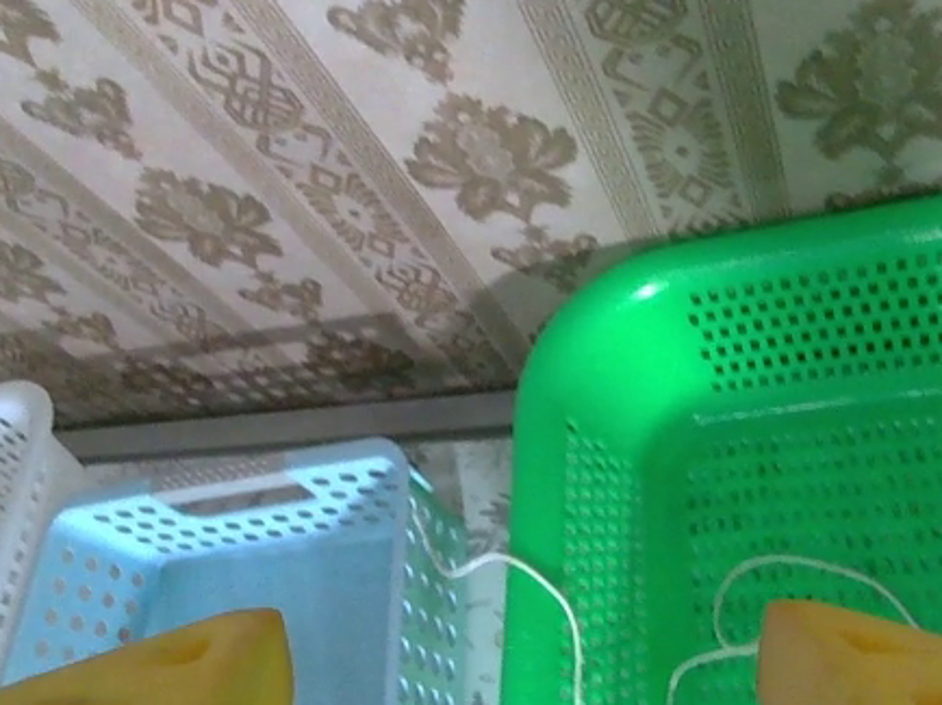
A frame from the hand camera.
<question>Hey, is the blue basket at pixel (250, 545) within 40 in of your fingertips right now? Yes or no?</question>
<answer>yes</answer>
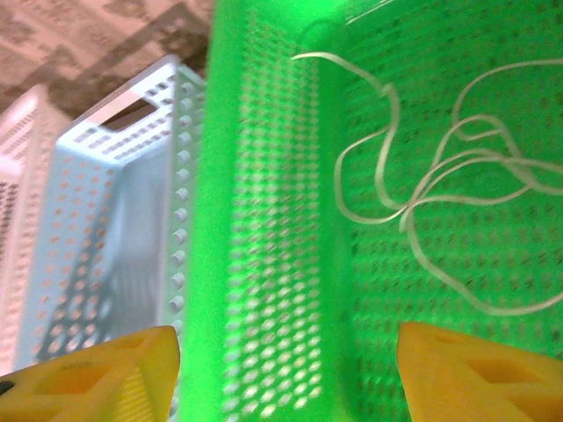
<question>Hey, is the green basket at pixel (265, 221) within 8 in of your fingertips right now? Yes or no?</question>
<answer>yes</answer>
